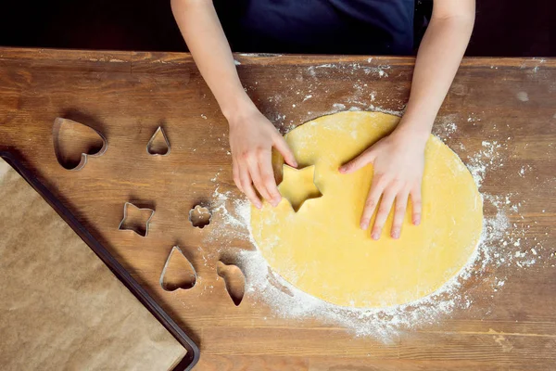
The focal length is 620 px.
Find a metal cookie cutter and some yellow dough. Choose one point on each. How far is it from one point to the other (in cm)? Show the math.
Metal cookie cutter: at (78, 139), depth: about 83.1 cm
Yellow dough: at (336, 217), depth: about 79.9 cm
Difference in the image plane: about 36.1 cm
Depth difference = 83.1 - 79.9 = 3.2 cm
Total distance = sqrt(difference in the image plane^2 + depth difference^2) = sqrt(36.1^2 + 3.2^2) = 36.2 cm
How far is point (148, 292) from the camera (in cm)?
78.7
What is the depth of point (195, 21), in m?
0.821
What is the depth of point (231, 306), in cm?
78.0
